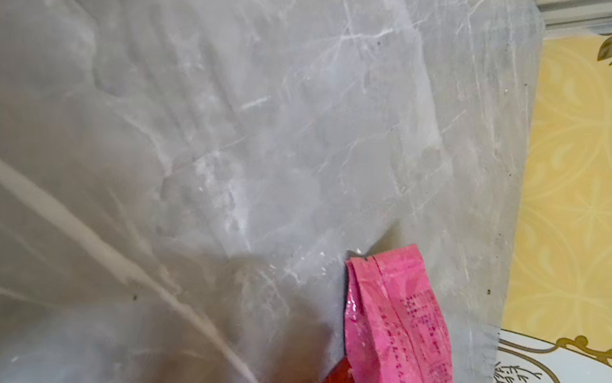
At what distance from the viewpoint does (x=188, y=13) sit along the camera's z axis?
119 mm

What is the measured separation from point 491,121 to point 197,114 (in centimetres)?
31.9

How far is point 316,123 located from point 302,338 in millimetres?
87

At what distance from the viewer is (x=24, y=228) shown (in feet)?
0.283

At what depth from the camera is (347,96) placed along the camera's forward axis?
0.637ft

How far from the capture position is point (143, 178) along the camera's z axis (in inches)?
4.35

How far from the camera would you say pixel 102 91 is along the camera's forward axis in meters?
0.099

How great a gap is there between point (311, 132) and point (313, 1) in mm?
47

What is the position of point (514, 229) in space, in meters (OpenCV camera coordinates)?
(0.219, 0.039, 0.490)

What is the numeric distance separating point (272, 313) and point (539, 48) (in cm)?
47.1

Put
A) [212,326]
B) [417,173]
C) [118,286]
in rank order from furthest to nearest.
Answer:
[417,173] > [212,326] > [118,286]

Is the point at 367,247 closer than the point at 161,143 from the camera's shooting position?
No

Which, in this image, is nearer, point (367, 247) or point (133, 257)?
point (133, 257)

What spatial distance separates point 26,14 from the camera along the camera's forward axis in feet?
0.274

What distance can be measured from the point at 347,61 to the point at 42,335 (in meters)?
0.154

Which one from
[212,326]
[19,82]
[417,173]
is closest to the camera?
[19,82]

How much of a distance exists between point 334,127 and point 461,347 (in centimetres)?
27.6

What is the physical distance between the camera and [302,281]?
179mm

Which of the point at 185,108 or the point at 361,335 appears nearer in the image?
the point at 185,108

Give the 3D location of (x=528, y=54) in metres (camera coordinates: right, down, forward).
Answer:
(0.219, -0.129, 0.468)

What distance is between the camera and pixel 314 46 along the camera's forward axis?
0.170 m

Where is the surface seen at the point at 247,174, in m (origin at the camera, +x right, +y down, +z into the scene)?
(-0.021, -0.005, 0.145)

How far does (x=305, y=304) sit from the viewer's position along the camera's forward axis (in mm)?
182
